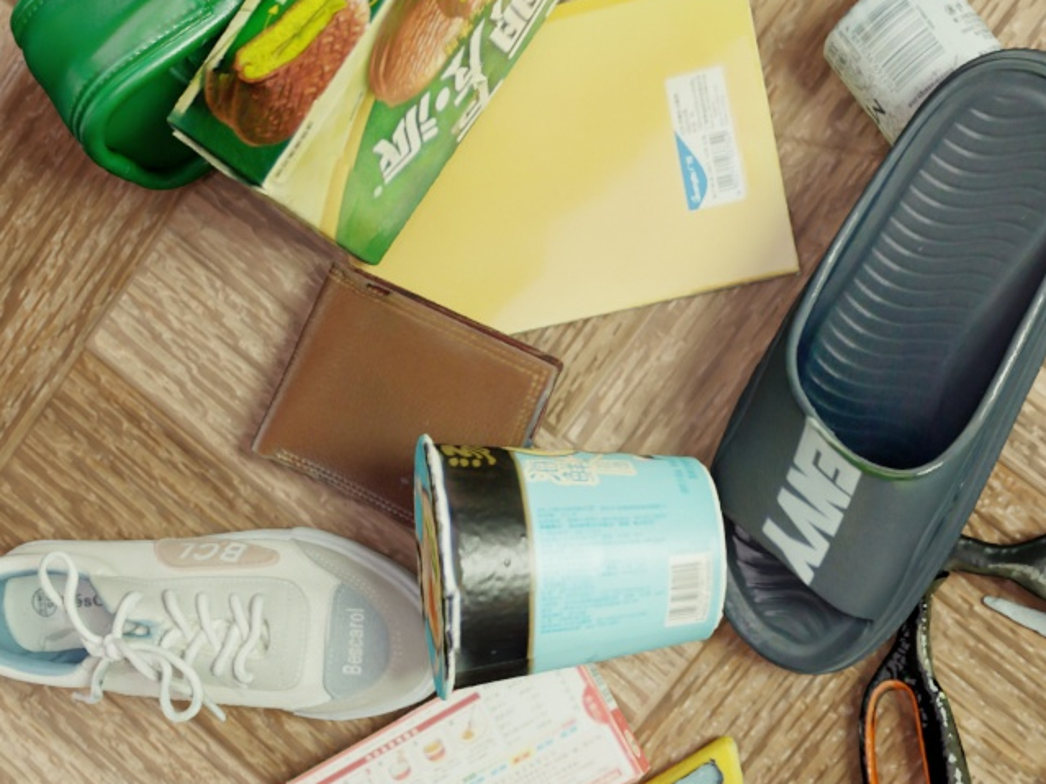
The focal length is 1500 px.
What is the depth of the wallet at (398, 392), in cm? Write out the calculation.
Edge pixels: (299, 335), (531, 442)
Actual size ~ 11.7 cm
Size in the image = sqrt((531 - 299)**2 + (442 - 335)**2) = 255 px
Distance from the camera = focal length * actual size / size in the image = 1500 * 11.7 / 255 = 68.8 cm
